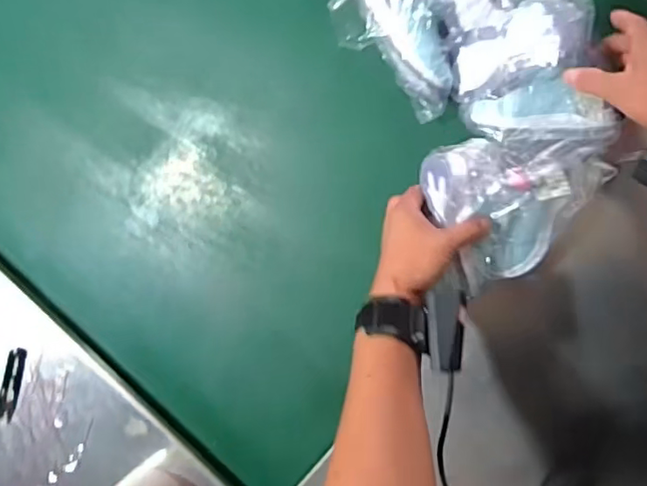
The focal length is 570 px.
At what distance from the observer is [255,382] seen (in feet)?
2.56

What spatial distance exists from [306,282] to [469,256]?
0.903 feet

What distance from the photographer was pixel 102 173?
2.600 feet

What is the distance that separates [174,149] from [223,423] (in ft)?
1.17

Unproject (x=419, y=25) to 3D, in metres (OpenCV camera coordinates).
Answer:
(0.101, -0.228, 0.577)

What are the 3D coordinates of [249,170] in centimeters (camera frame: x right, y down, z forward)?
(-9.1, -9.4, 74.2)

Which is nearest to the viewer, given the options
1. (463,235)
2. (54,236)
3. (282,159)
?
(463,235)

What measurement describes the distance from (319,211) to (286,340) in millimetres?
174

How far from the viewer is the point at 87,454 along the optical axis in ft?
2.68

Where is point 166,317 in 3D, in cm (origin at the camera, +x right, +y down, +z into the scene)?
(-19.8, 9.3, 78.0)

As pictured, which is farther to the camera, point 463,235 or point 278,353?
point 278,353

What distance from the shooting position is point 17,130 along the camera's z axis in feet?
2.78

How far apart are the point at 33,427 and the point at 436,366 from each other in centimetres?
59.3

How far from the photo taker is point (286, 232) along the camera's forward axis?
76.8 cm

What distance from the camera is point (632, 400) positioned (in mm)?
676

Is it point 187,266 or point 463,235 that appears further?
point 187,266

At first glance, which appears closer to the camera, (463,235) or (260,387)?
(463,235)

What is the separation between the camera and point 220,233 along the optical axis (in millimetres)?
762

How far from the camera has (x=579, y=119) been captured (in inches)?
21.60

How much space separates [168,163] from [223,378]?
285mm

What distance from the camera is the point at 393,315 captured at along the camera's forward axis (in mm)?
499

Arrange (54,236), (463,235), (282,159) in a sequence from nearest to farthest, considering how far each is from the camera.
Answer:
(463,235)
(282,159)
(54,236)

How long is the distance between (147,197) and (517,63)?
495 millimetres
